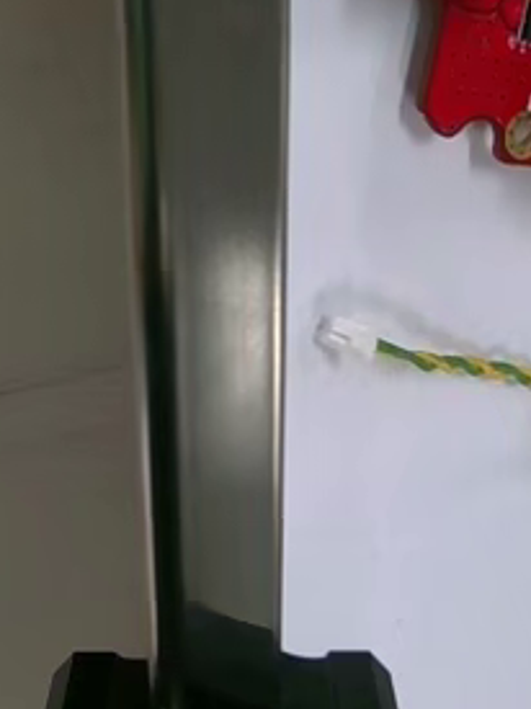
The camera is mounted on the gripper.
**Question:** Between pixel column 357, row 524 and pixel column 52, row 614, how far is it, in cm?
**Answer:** Around 6.0cm.

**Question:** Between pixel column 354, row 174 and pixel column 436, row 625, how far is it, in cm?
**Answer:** Around 10.3cm.

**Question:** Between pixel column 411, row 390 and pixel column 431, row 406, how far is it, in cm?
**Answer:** Around 0.7cm.

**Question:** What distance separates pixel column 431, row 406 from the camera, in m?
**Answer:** Depth: 0.189m.

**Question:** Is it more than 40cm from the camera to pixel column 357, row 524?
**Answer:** no

